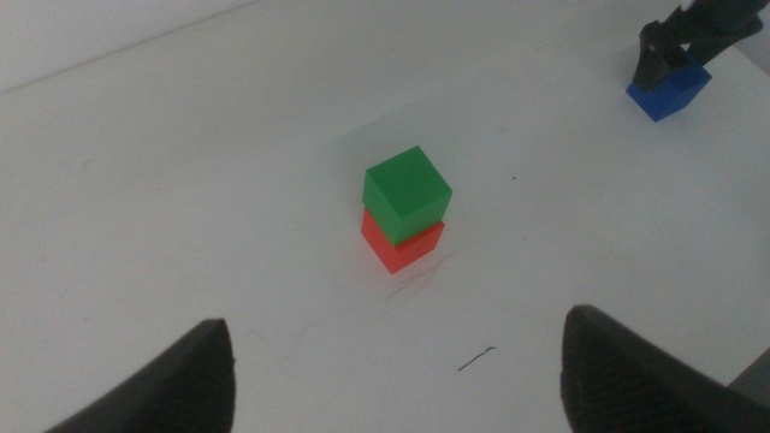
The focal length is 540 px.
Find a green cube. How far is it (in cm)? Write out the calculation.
Position in the image: (407, 191)
Edges: (387, 159), (425, 228)
Apparent size = √((425 − 387)² + (228 − 159)²) = 79 px
Physical size ≈ 6.4 cm
Depth = focal length × physical size ÷ apparent size = 540 × 6.4 ÷ 79 = 43.7 cm
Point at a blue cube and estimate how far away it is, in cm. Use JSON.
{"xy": [675, 94], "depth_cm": 56.7}
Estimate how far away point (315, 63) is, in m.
0.615
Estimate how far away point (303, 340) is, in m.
0.459
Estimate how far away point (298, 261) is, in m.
0.494
